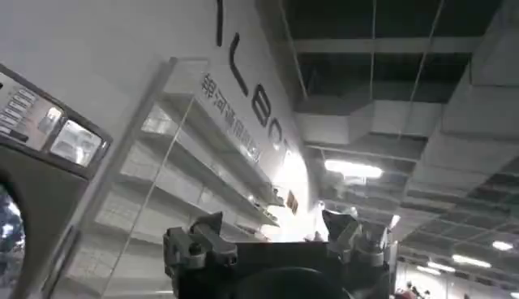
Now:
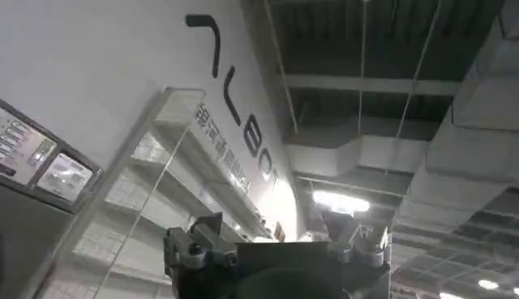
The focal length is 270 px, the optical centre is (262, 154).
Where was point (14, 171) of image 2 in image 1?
[26, 137]
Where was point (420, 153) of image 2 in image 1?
[435, 116]
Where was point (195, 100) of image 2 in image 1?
[200, 70]
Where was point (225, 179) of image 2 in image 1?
[236, 150]
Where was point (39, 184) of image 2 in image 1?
[51, 150]
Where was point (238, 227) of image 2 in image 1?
[251, 196]
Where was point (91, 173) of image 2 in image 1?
[100, 140]
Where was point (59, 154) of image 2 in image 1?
[67, 121]
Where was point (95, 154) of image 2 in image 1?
[106, 128]
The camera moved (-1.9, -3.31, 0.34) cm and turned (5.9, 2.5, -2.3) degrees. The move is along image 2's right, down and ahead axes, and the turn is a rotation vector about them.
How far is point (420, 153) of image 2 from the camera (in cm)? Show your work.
Same point in image 1: (435, 116)
Lens distortion: small
Without the rotation = (435, 116) rotated by (-5.9, -2.5, 2.3) degrees = (418, 151)
Shift in x = 418 - 420 = -2 px, too small to triangulate
Depth by eye: about 469.1 cm
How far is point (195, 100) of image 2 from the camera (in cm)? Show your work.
Same point in image 1: (200, 70)
Lens distortion: small
Without the rotation = (200, 70) rotated by (-5.9, -2.5, 2.3) degrees = (192, 96)
Shift in y = 96 - 100 = -4 px, too small to triangulate
Depth by eye: about 194.6 cm
